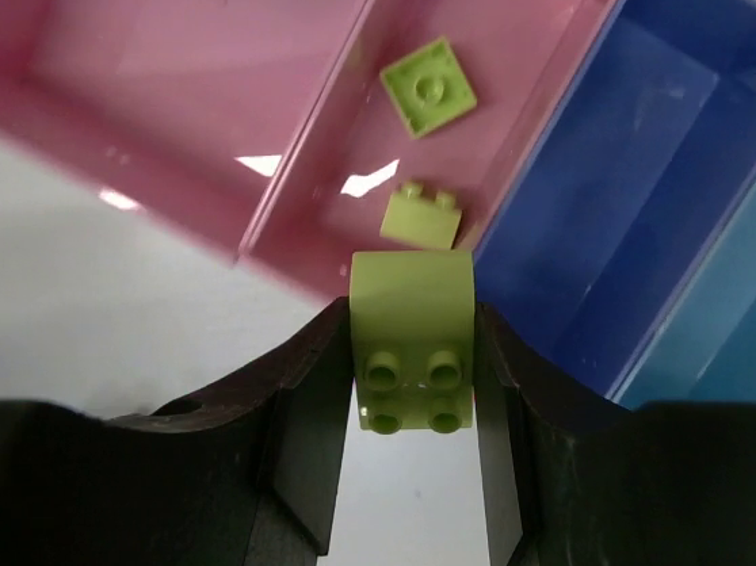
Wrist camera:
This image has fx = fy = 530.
**From this photo, how wide is the small green plastic brick at x=430, y=91? Use cm. Round it.**
3 centimeters

**What's the depth of the green lego at x=424, y=224 in this frame? Use cm. Round it.**
22 centimeters

